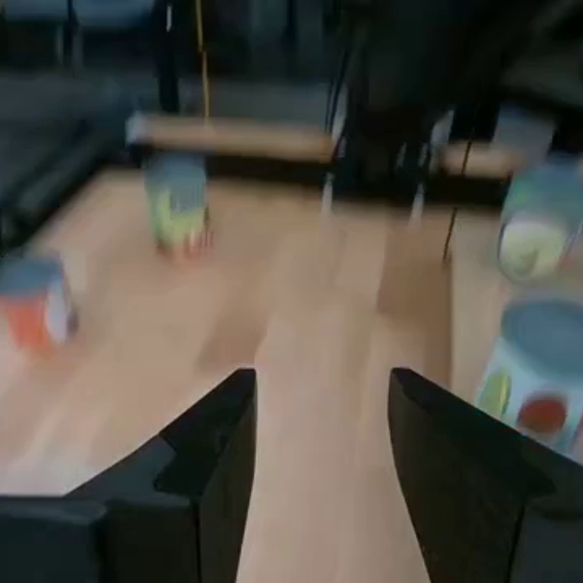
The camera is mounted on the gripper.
### Looking at the image, does the can at pixel x=561, y=347 sit to the right of the end effector? (yes/no)
yes

### tcp to the can at pixel x=561, y=347 along the approach axis, how far
16.3 centimeters

